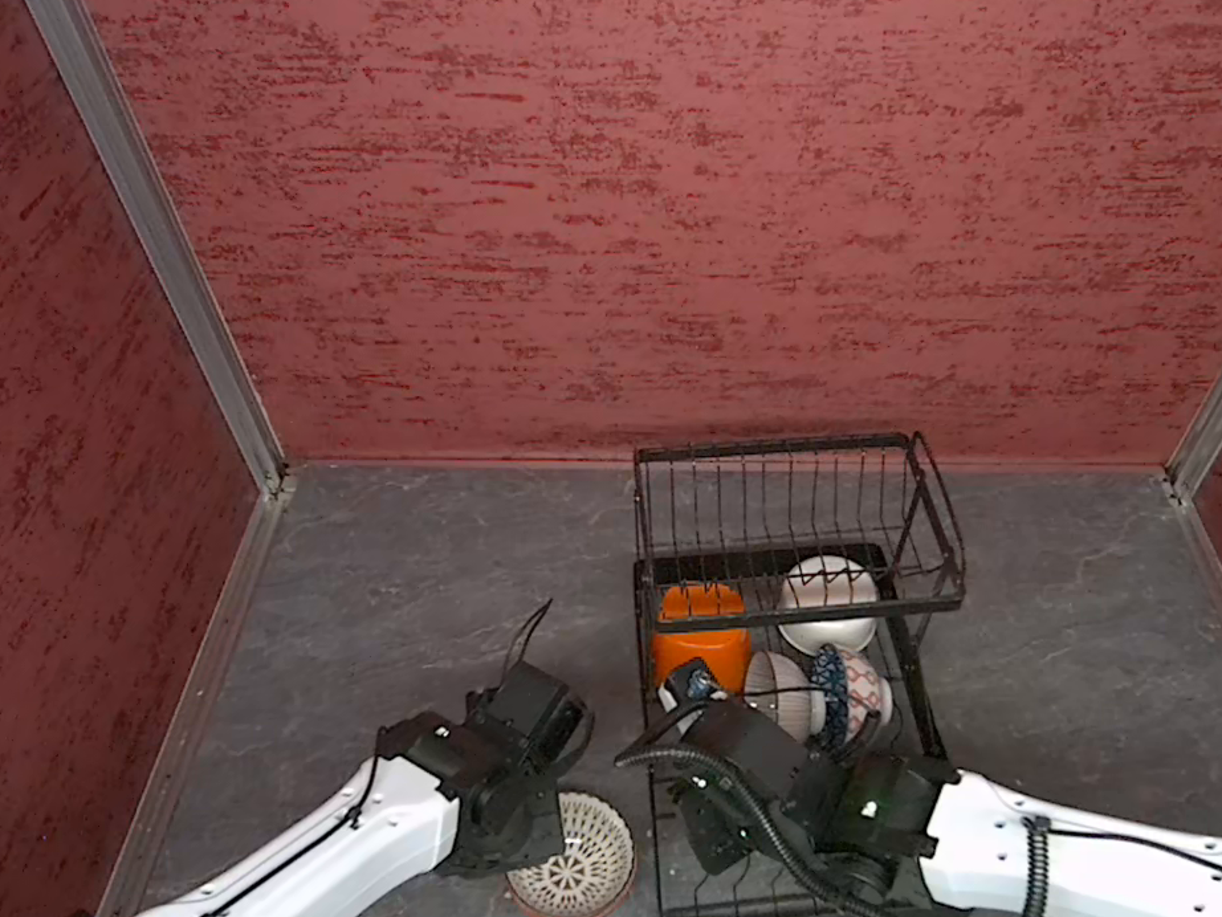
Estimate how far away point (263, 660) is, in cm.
105.4
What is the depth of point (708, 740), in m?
0.600
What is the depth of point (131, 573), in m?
0.988
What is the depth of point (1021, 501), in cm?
122.0
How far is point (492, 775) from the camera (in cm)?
60.4
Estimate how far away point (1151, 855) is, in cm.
47.6
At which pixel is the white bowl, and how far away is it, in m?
(851, 635), 1.007 m
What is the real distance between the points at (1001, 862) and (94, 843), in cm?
84.6
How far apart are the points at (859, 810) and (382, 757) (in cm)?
28.7
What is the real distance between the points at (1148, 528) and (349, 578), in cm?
97.2
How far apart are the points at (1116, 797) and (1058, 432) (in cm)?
47.8
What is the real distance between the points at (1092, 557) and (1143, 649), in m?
0.136
